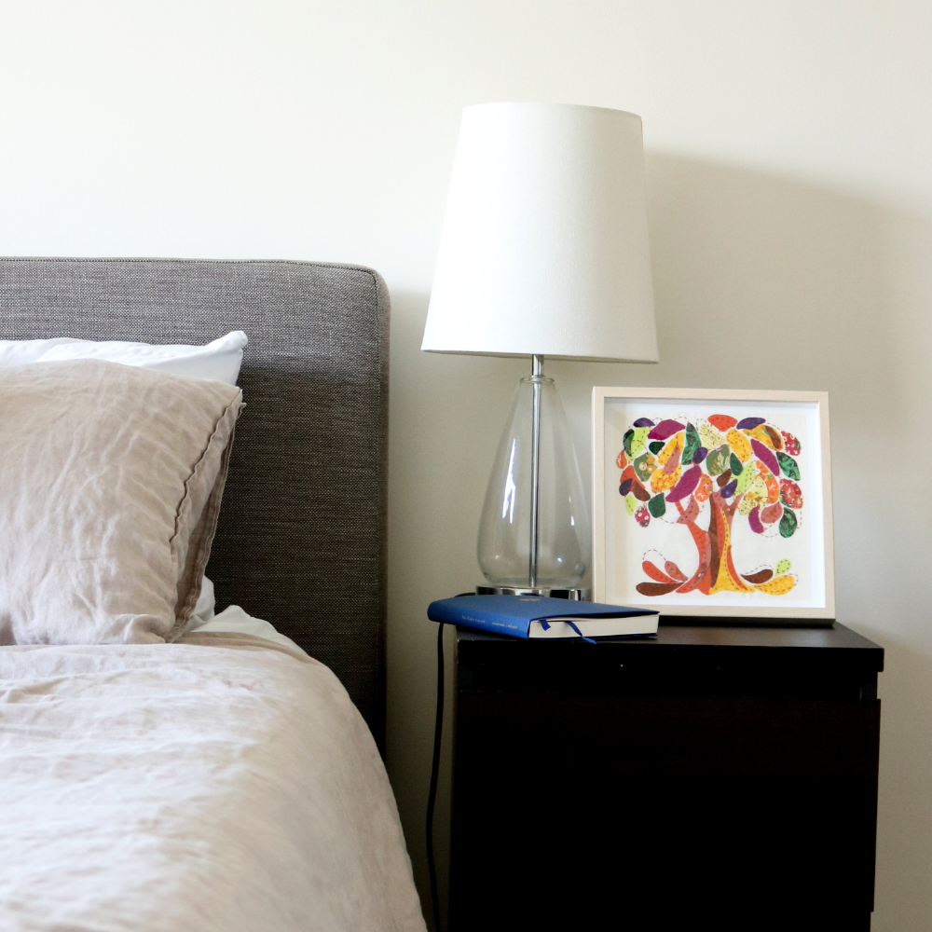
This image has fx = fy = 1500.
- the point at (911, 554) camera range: 1.7 m.
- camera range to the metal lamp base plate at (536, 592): 1.6 m.
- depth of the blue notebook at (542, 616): 1.4 m.
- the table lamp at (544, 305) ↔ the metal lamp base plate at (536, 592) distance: 0.3 m.
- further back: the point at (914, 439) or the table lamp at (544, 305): The point at (914, 439).
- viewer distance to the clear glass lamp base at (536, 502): 1.6 m.
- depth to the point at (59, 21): 1.8 m.
